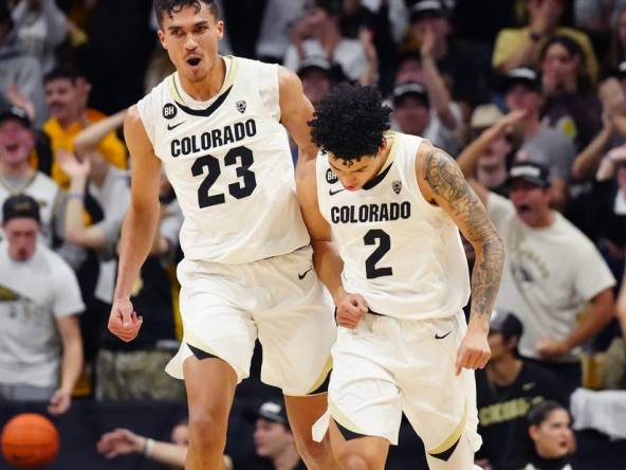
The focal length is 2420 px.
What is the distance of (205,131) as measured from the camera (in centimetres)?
1107

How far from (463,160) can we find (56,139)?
12.1 feet

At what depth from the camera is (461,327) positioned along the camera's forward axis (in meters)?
11.0

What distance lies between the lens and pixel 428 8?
66.8ft

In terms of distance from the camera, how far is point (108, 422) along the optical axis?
16.2 metres

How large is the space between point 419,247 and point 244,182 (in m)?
0.88

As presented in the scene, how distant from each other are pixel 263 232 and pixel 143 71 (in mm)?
10900

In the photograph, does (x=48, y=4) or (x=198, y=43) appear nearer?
(x=198, y=43)

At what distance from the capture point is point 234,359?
35.5 feet

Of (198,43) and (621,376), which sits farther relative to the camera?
(621,376)

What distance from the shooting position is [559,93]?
19.3m

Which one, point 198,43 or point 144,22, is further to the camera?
point 144,22

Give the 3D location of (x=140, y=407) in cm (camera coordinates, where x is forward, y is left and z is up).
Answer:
(1615, 115, -115)

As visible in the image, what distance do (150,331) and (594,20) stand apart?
19.9 ft

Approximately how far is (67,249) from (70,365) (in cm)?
153

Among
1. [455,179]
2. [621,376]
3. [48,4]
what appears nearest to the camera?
[455,179]

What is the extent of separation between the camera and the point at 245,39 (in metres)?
22.4

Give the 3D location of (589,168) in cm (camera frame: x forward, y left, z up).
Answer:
(1838, -210, 50)

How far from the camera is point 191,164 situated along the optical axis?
11059mm

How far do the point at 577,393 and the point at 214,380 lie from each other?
5.43 metres

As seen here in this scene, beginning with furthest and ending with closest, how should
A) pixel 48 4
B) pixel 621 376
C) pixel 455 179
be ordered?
pixel 48 4 > pixel 621 376 > pixel 455 179

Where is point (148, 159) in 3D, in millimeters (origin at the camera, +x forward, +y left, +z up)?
(11356, 772, 355)

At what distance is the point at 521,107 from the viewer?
61.2 feet
